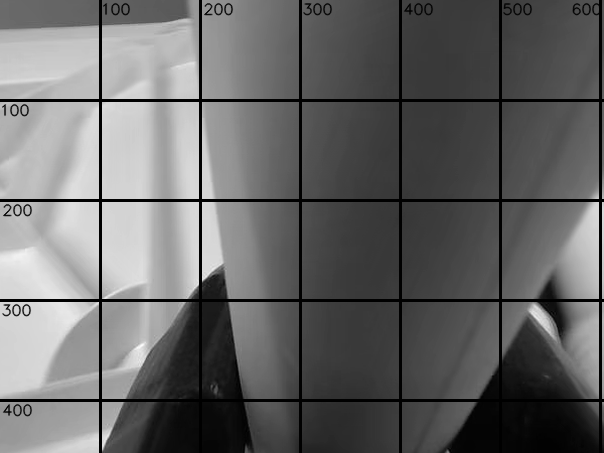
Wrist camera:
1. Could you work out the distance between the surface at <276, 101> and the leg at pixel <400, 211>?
2.0 centimetres
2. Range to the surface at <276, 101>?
4.8 centimetres
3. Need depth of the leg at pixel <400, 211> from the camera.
5.0 centimetres
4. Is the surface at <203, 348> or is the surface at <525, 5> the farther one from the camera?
the surface at <203, 348>
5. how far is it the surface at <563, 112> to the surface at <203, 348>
5.5 centimetres
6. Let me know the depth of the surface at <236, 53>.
4.7 centimetres
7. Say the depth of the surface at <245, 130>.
5.1 centimetres
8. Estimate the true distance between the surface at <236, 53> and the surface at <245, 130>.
0.9 centimetres
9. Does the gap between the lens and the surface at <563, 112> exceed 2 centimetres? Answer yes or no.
yes
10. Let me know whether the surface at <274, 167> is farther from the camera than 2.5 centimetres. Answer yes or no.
yes
